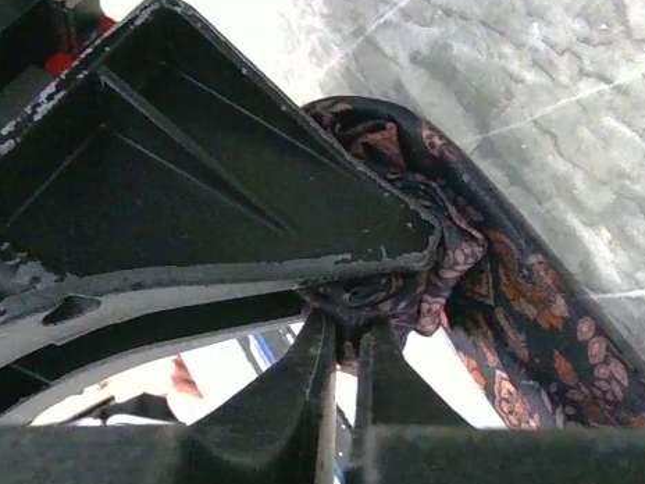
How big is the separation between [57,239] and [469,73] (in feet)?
0.29

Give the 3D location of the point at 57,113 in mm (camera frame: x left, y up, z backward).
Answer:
(47, 23, -112)

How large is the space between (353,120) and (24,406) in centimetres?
10.2

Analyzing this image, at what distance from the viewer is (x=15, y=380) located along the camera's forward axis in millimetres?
138

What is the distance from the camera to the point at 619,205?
0.11 meters

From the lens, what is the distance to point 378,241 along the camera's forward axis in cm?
13.1

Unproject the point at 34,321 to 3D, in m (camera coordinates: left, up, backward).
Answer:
(0.048, -0.013, -0.105)

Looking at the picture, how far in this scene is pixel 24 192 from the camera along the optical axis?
0.12 m

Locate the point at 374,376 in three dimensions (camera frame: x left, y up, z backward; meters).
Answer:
(-0.009, -0.022, -0.097)

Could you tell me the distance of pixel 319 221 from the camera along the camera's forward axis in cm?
12.9

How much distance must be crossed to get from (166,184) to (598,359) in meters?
0.10

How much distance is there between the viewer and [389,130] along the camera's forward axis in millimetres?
150

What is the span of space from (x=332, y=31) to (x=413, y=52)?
0.119ft

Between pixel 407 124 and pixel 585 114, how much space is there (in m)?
0.05

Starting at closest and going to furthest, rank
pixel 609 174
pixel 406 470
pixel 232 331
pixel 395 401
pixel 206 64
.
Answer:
1. pixel 406 470
2. pixel 395 401
3. pixel 609 174
4. pixel 206 64
5. pixel 232 331

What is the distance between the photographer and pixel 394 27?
144mm

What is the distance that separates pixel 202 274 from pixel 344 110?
0.210 feet

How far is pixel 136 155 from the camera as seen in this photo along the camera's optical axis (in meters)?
0.12

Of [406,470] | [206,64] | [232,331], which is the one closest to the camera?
[406,470]

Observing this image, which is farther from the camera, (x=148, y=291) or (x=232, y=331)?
(x=232, y=331)

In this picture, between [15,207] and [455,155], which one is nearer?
[15,207]

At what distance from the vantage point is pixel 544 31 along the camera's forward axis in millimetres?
107

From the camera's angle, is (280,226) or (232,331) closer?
(280,226)
